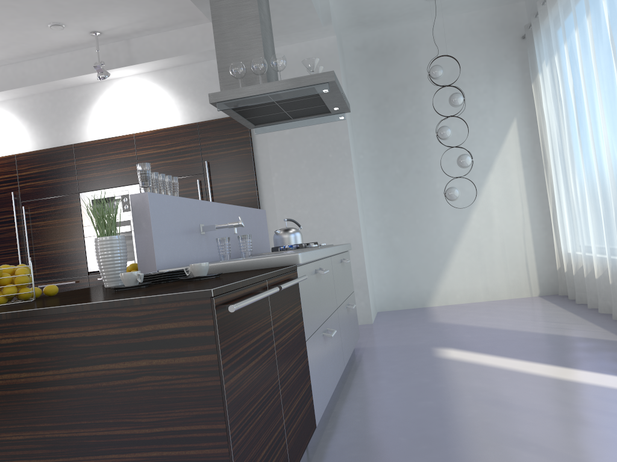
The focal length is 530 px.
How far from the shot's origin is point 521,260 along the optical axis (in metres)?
6.36

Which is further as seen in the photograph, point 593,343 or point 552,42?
point 552,42

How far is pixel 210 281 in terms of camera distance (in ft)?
6.29

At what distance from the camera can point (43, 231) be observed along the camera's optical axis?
6.51 meters

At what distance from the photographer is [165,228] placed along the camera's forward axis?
2.79 m

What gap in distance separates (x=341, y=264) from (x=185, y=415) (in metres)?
2.71

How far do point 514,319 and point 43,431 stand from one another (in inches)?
176

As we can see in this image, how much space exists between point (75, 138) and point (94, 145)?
1.08ft

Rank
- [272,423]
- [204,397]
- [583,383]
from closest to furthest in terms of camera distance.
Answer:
[204,397]
[272,423]
[583,383]

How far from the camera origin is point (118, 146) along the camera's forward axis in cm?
633

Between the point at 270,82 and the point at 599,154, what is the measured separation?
9.07 ft

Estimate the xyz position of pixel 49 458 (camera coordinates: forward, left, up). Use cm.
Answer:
(153, 74, -65)

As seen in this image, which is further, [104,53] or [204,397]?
[104,53]

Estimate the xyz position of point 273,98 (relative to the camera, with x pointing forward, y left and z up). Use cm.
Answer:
(373, 25, 92)

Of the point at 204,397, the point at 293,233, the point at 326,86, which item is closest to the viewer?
the point at 204,397

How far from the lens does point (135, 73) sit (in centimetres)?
629

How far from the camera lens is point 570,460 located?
2.04 meters

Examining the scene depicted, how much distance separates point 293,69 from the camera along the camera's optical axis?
599 cm

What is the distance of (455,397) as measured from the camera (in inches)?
116

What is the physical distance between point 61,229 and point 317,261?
456cm

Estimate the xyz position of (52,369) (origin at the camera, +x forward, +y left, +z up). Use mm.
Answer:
(1531, 733, -398)

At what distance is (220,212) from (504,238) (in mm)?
4026

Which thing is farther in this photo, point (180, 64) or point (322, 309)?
point (180, 64)
